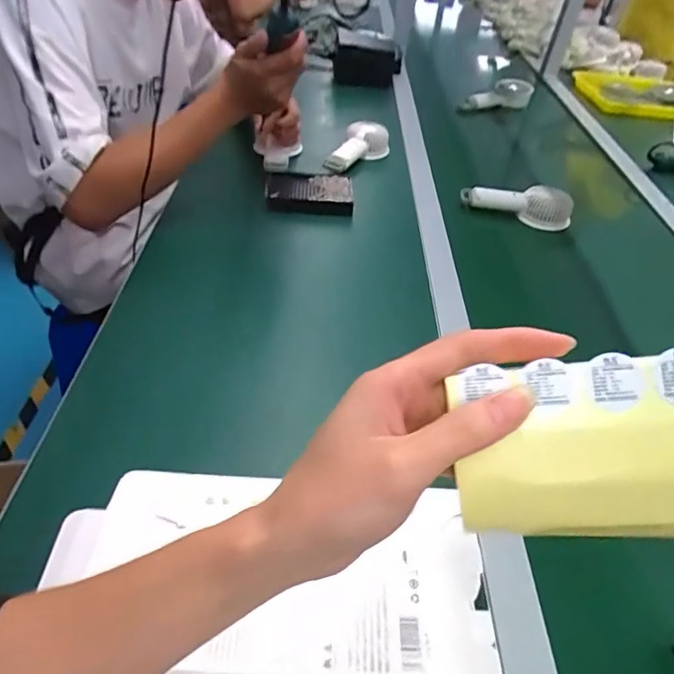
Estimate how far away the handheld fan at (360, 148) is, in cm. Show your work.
Endpoints: (322, 164), (389, 139)
Real size ≈ 13.1 cm
Size in the image = √((389 - 322)² + (164 - 139)²) = 72 px
Focal length ≈ 490 px
Depth = focal length · real size / size in the image = 490 · 13.1 / 72 = 89.2 cm
